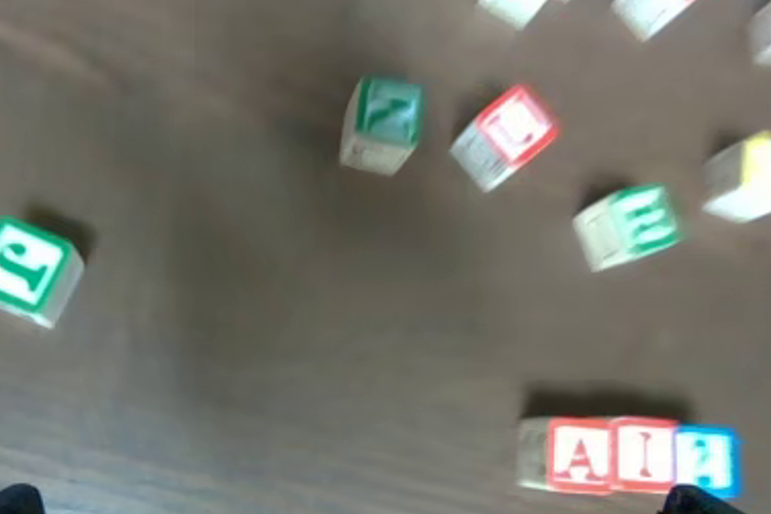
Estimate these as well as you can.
Prompt: If the block at (512, 132) tows the cube at (25, 269) behind it, which way is the pair heading in the image, right or left?
Response: right

Prompt: If this image were split down the middle into two tiles, which tile would hold the block at (512, 132), right or left?
Response: right

Prompt: A hand reaching in from which edge of the photo is more likely to knock the cube at (25, 269), left or right?
Response: left

